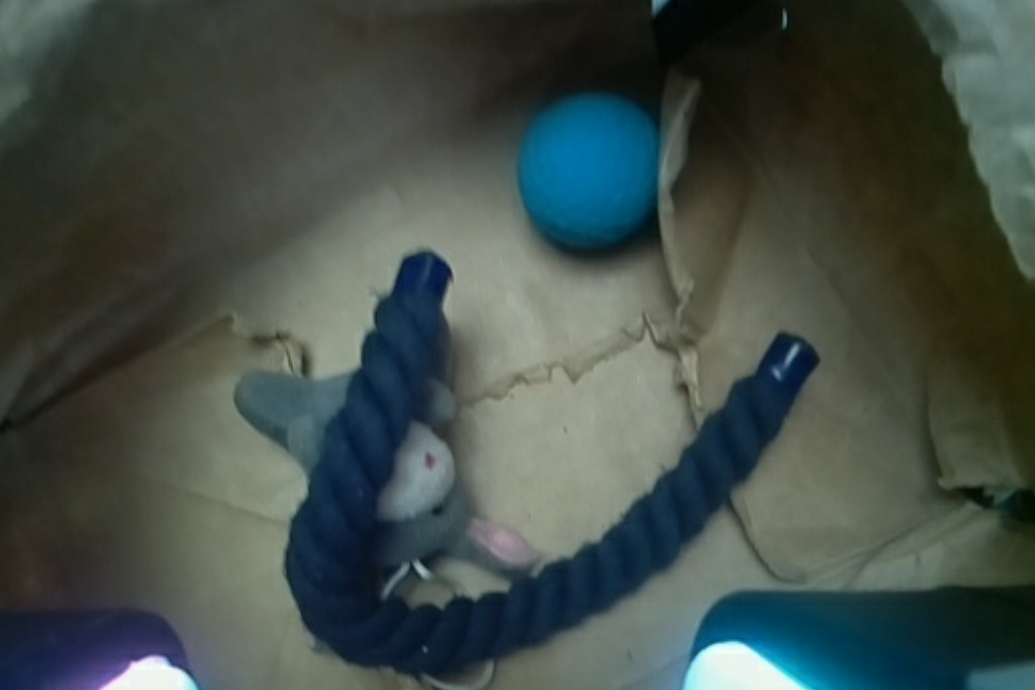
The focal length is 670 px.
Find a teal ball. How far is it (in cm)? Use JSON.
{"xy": [588, 154], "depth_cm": 16.2}
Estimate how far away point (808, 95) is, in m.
0.172
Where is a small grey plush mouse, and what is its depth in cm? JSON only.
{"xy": [422, 511], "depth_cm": 16.3}
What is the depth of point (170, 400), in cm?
20.0
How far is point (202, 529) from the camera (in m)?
0.197
